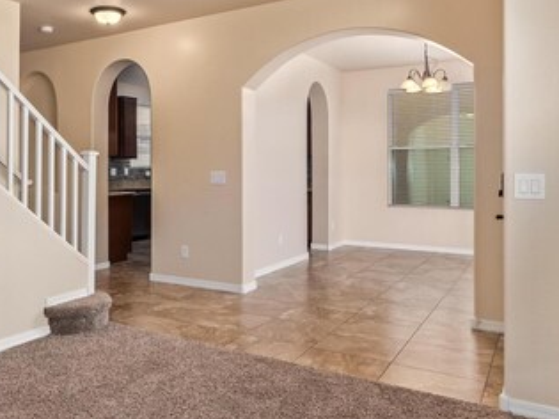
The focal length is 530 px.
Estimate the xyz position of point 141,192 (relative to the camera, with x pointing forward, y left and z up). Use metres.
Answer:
(8.48, 2.29, 0.28)

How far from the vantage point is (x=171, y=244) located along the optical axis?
18.6 ft

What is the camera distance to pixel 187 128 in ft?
17.9

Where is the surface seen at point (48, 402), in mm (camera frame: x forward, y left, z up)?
(2666, 1199, -999)

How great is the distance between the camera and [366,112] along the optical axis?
8768mm

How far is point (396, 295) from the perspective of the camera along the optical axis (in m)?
5.62

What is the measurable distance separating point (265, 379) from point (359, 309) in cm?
196

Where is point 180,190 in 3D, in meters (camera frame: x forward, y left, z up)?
(5.57, 1.07, 0.20)

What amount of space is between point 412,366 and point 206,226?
253 cm

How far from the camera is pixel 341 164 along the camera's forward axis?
893 cm

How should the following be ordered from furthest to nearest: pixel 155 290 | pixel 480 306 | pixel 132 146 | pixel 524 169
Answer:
1. pixel 132 146
2. pixel 155 290
3. pixel 480 306
4. pixel 524 169

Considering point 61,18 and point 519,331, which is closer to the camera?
point 519,331

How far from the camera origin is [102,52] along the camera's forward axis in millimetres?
5787

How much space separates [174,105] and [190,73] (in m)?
0.38

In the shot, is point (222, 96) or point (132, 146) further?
point (132, 146)

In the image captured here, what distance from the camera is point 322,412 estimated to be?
2827 millimetres

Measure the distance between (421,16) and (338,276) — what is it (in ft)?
10.3

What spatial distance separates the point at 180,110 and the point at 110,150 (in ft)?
7.20

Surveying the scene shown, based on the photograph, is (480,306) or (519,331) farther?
(480,306)

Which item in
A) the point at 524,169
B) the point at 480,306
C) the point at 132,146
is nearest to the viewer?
the point at 524,169

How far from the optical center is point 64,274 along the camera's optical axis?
3887mm

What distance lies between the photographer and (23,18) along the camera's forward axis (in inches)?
192

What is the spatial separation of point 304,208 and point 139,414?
518 centimetres
